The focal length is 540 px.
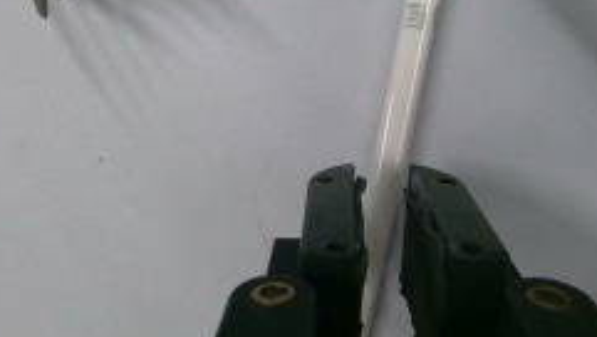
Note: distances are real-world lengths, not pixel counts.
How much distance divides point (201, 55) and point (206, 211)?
1.45 inches

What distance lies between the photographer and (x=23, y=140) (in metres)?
0.139

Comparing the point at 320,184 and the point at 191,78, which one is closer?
the point at 320,184

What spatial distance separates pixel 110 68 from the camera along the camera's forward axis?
13.4 centimetres

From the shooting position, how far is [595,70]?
0.110 metres

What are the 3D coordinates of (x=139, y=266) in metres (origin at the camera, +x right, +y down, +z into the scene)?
(-0.038, 0.024, 0.132)

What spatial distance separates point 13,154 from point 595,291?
0.461 ft

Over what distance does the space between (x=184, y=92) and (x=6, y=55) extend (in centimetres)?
4.9

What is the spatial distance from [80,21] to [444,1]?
0.288 feet

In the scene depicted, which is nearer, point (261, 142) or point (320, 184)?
point (320, 184)

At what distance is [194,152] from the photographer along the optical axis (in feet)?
0.423

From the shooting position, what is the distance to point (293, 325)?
6.1 centimetres

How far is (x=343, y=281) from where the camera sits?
0.071 m

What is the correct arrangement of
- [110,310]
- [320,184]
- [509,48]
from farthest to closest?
[110,310]
[509,48]
[320,184]

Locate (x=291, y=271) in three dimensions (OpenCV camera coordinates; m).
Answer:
(-0.001, 0.015, 0.078)

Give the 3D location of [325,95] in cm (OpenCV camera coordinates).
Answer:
(0.6, -1.7, 12.2)

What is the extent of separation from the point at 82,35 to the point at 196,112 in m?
0.036

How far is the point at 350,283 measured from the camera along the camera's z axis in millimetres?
71

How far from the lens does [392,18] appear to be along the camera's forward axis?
119 millimetres

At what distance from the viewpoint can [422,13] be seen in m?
0.117

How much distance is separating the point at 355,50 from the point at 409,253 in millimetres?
52

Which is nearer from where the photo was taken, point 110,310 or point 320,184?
point 320,184

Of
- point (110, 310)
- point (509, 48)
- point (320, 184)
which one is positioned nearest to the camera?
point (320, 184)
